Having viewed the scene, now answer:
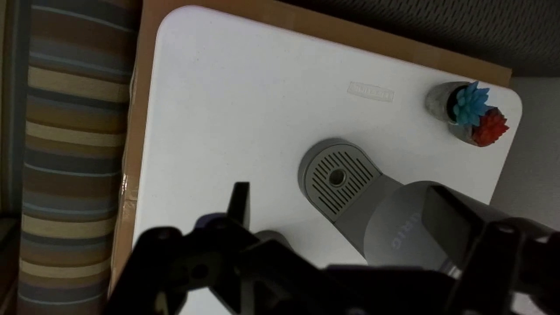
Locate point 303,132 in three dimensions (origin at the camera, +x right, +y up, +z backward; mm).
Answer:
(34, 38, -475)

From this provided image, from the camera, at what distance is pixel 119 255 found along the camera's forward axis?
1.566 ft

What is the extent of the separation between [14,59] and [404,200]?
556 mm

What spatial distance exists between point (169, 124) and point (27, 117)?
19.3 centimetres

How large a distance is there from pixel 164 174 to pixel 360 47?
1.129 feet

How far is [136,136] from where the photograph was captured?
44.0 cm

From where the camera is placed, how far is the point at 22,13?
1.445ft

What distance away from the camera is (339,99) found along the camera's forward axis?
1.565 ft

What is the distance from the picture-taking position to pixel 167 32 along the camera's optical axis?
15.47 inches

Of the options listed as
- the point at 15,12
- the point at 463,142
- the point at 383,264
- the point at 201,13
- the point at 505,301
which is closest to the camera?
the point at 505,301

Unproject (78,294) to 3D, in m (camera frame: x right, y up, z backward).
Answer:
(-0.316, -0.214, -0.505)

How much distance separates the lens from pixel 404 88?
50.1cm

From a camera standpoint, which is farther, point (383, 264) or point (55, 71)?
point (55, 71)

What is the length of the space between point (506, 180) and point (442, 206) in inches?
30.74

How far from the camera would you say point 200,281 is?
0.376 feet

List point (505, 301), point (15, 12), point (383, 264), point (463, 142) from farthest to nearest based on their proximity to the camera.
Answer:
1. point (463, 142)
2. point (15, 12)
3. point (383, 264)
4. point (505, 301)

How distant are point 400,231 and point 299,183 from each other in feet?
0.785

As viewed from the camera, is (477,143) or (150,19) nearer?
(150,19)

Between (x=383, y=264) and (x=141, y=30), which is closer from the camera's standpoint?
(x=383, y=264)

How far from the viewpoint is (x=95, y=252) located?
0.501m

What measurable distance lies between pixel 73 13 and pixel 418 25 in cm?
51.6

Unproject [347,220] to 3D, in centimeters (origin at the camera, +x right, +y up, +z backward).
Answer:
(10.0, -9.4, -48.0)

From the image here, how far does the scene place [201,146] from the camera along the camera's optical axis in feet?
1.444
